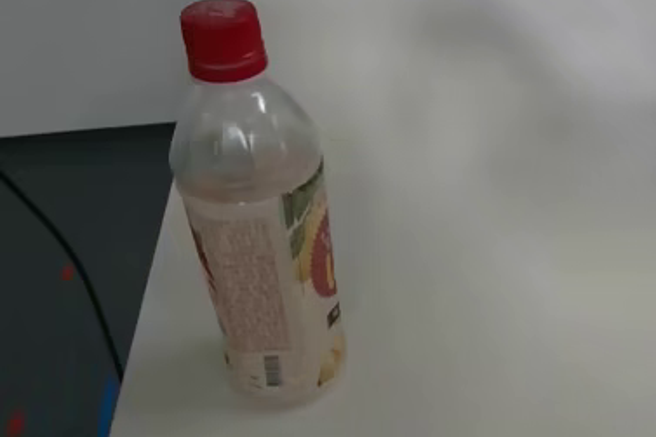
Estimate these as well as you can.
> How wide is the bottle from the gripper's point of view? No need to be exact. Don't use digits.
Six centimetres.
